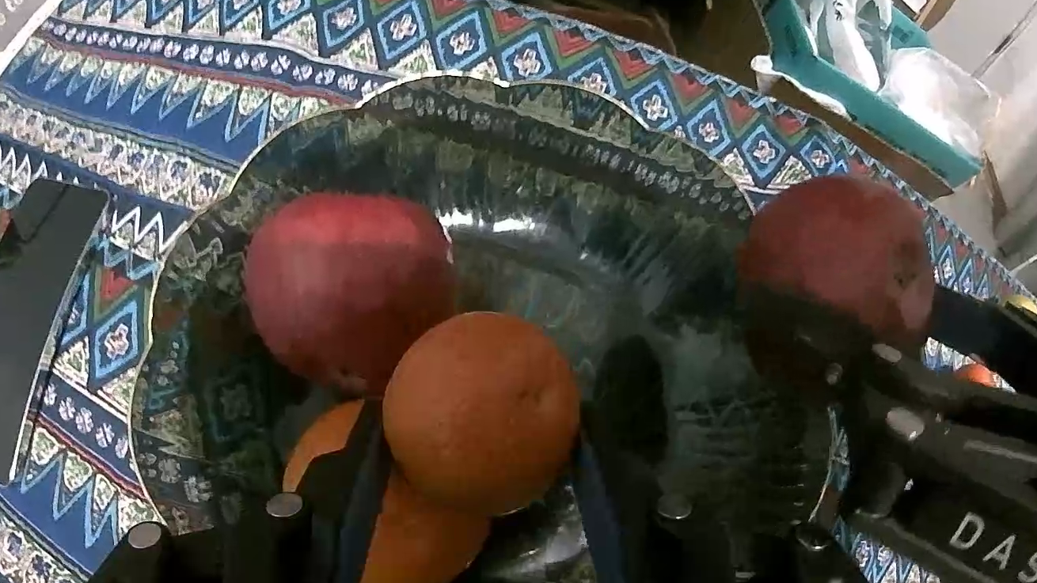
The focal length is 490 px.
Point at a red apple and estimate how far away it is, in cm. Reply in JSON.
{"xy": [347, 288], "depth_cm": 13.3}
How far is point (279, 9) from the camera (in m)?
0.231
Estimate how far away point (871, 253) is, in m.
0.092
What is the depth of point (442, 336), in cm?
10.1
